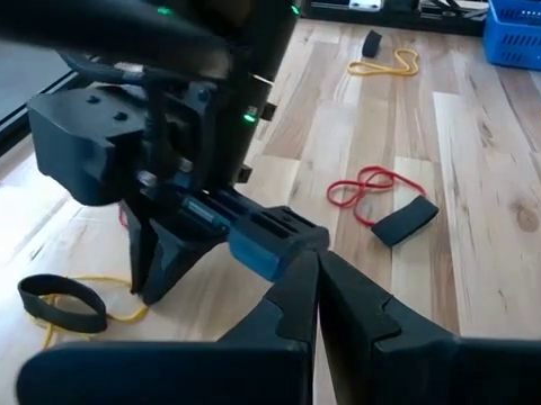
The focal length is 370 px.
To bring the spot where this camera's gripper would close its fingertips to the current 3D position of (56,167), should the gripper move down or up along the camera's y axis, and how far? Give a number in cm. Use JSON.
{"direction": "up", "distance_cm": 3.6}

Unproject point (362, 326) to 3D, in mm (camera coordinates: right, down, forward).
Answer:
(16, 22, 63)

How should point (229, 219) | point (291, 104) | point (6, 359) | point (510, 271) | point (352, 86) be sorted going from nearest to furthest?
point (229, 219), point (6, 359), point (510, 271), point (291, 104), point (352, 86)

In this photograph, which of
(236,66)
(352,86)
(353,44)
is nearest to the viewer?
(236,66)

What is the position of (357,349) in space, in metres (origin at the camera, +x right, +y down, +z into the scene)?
(0.016, 0.027, 0.066)

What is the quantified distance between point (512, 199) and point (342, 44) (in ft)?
1.121

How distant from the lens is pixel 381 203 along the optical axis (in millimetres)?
305

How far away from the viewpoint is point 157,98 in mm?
155

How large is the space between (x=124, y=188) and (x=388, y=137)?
0.280 metres

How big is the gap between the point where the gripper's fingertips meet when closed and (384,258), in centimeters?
17.2

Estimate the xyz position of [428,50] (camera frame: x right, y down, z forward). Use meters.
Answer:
(0.232, -0.223, 0.523)

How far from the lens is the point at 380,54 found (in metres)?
0.511

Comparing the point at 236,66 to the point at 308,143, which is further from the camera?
the point at 308,143

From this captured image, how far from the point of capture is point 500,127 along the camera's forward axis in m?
0.384

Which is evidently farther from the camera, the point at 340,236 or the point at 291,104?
the point at 291,104

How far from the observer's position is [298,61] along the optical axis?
495mm

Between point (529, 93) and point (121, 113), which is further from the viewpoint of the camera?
point (529, 93)

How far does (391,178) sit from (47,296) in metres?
0.280

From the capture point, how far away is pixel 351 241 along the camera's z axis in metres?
0.277

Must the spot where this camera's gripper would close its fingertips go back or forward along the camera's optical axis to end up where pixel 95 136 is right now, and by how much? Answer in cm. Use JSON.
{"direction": "forward", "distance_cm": 5.0}

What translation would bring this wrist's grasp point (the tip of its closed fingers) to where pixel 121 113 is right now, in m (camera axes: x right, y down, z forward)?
(-0.084, -0.062, 0.064)

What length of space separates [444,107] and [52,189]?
1.350 ft

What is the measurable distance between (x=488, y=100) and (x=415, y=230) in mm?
254

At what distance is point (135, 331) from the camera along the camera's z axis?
22.9 cm

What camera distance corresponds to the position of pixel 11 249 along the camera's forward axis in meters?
0.274

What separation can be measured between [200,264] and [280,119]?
0.648 ft

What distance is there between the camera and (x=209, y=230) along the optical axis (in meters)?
0.191
